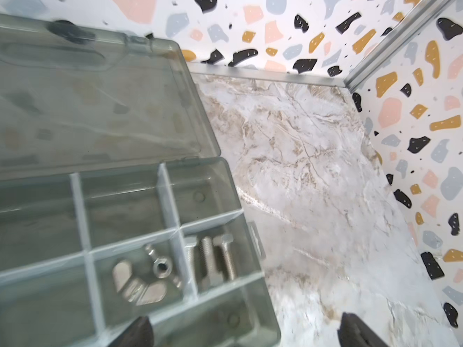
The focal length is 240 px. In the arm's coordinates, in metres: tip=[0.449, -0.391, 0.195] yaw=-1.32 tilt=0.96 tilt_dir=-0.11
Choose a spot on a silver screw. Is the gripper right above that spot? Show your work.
Silver screw: at (224, 240)
Going straight down, the gripper lands at: (170, 312)
Gap right in the picture ≈ 0.047 m
Gap up in the picture ≈ 0.068 m
Picture right, in the arm's axes = (cos(yaw), sin(yaw)) = (cos(-1.32), sin(-1.32)) = (0.248, -0.969)
Picture up, in the arm's axes = (-sin(yaw), cos(yaw)) = (0.969, 0.248)
Move = gap right × picture right + gap up × picture up = 0.047 × (0.248, -0.969) + 0.068 × (0.969, 0.248) = (0.078, -0.029) m
Target = tip + move = (0.449, -0.391) + (0.078, -0.029) = (0.527, -0.420) m
Distance to move = √(0.078² + (-0.029)²) = 0.083 m
Lined up (within 0.02 m)? 0.083 ≥ 0.02, so no
